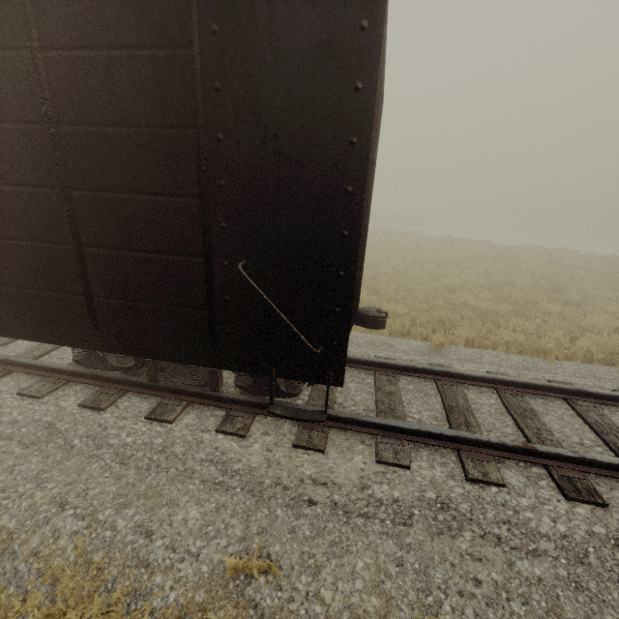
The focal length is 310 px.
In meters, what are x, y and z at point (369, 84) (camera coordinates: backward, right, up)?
(-2.14, 0.42, 1.55)

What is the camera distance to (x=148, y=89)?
7.84ft

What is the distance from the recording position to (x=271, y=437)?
3.87 m

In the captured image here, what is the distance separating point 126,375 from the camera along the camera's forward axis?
4516 millimetres

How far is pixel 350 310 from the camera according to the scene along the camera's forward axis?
2740 millimetres

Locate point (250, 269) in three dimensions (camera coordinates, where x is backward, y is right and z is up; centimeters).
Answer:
(-276, -52, 36)

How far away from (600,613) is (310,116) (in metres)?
4.53

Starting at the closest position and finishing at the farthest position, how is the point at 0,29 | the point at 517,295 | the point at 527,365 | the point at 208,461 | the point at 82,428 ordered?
1. the point at 0,29
2. the point at 208,461
3. the point at 82,428
4. the point at 527,365
5. the point at 517,295

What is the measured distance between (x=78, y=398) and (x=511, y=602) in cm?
534

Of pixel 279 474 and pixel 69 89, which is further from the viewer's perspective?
pixel 279 474

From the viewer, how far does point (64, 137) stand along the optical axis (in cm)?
264

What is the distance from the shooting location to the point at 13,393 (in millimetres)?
4379

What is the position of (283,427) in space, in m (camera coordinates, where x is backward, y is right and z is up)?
(-4.05, -0.34, -1.54)

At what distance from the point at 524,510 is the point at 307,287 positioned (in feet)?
10.5

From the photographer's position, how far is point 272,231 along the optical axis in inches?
103

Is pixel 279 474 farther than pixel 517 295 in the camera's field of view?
No

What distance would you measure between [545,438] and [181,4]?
19.1 feet

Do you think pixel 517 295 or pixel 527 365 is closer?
pixel 527 365

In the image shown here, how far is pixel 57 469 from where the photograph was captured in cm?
346

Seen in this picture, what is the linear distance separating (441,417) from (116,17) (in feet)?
17.6

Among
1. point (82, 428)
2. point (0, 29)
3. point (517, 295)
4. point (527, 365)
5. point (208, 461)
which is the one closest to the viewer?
point (0, 29)
